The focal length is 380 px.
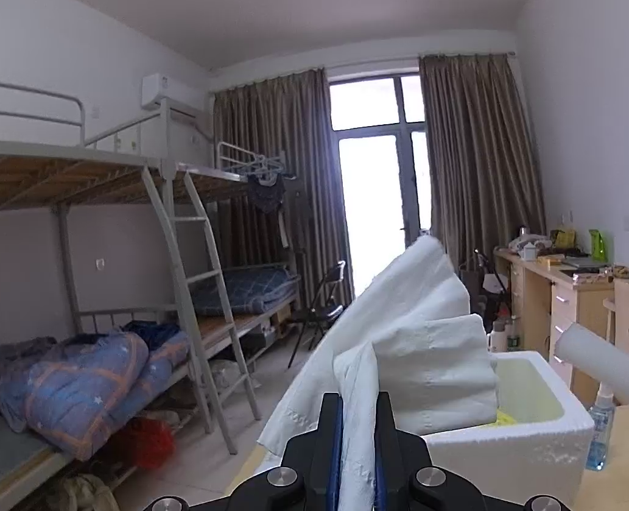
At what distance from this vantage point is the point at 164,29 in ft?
9.256

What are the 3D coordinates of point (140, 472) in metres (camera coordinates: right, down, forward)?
(-0.878, 1.002, 1.448)

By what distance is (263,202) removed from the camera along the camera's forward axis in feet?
9.332

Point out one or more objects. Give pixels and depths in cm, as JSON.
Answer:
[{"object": "white tissue", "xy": [400, 346], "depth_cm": 12.0}, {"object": "strip", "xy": [607, 364], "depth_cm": 11.5}, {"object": "white foam box", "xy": [522, 449], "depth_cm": 20.4}]

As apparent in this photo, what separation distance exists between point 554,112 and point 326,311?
2.491m

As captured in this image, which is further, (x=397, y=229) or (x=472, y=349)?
(x=397, y=229)

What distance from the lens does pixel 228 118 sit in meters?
3.837

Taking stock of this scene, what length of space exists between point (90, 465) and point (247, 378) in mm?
995

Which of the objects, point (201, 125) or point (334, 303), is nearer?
point (334, 303)

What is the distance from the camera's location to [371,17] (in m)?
3.042

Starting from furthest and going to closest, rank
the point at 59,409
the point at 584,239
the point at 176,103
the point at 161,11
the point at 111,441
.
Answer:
the point at 176,103 > the point at 161,11 > the point at 584,239 > the point at 111,441 > the point at 59,409

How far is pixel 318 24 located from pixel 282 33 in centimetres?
35.9

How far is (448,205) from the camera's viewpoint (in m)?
3.298

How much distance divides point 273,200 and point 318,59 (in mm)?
1835

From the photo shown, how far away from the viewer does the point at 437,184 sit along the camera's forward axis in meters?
3.324

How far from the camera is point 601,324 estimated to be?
129.2 cm

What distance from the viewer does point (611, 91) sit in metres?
1.509

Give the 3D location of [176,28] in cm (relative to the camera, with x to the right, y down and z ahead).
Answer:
(-131.3, -213.8, 285.8)
